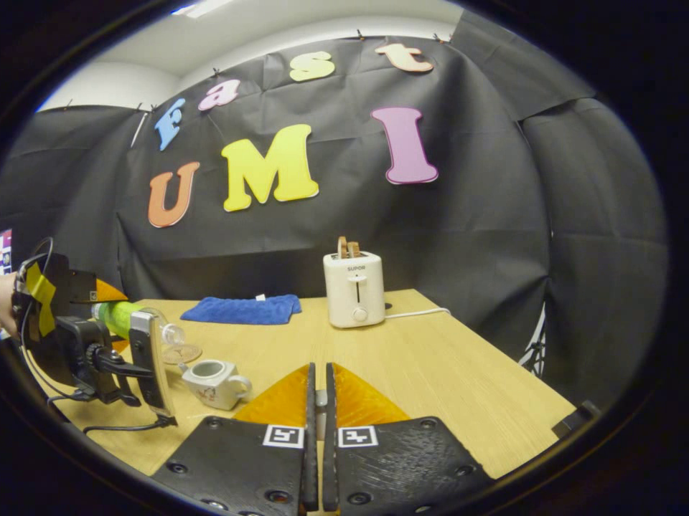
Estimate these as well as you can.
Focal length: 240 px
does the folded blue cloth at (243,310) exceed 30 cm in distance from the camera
Yes
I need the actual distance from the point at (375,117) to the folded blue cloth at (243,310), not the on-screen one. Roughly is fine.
78 cm
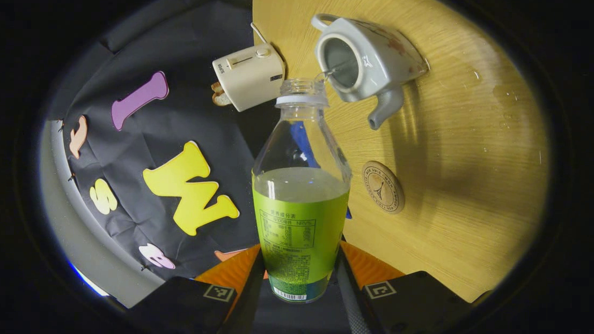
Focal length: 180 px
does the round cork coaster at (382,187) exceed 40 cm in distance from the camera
No
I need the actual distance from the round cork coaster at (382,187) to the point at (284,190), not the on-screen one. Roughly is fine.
27 cm
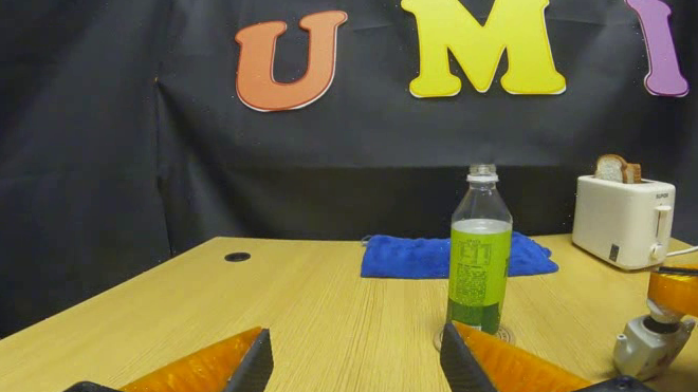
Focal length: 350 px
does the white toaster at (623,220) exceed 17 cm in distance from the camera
Yes
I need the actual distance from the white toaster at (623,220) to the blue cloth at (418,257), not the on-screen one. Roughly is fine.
36 cm
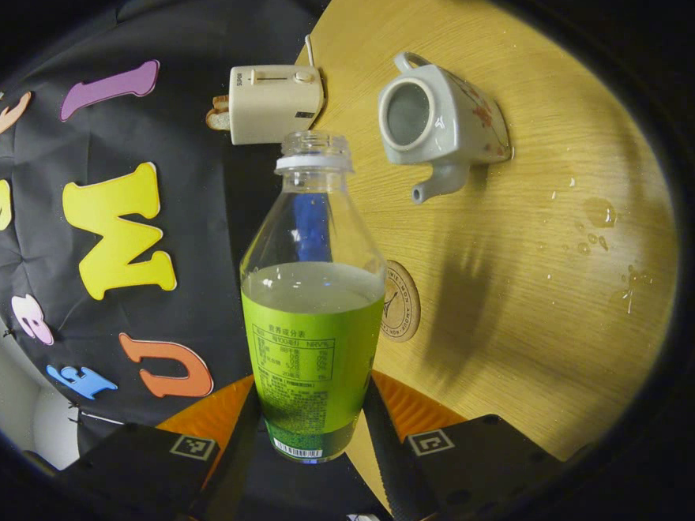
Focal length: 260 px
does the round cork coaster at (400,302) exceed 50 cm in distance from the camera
No
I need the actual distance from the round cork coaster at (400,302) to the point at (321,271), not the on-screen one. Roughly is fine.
24 cm
